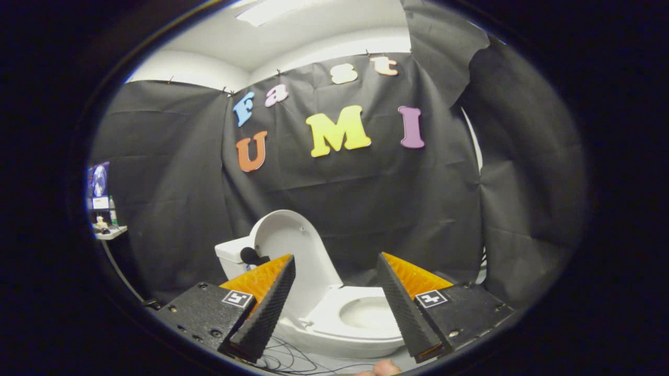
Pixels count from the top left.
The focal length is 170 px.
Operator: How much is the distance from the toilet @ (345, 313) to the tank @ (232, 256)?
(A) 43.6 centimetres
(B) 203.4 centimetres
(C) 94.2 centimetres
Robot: (A) 43.6 centimetres
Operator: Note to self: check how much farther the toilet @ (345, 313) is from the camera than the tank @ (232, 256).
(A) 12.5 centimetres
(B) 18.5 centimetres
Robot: (A) 12.5 centimetres
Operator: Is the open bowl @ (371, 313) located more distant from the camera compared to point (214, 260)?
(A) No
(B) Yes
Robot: (A) No
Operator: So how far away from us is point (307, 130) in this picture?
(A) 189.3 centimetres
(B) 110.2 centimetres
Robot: (B) 110.2 centimetres
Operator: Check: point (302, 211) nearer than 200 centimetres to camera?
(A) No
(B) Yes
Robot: (B) Yes
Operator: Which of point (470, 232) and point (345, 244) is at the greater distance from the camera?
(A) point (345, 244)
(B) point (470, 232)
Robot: (A) point (345, 244)
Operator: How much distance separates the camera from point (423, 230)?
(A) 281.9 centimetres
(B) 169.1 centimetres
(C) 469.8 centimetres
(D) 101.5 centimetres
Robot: (D) 101.5 centimetres
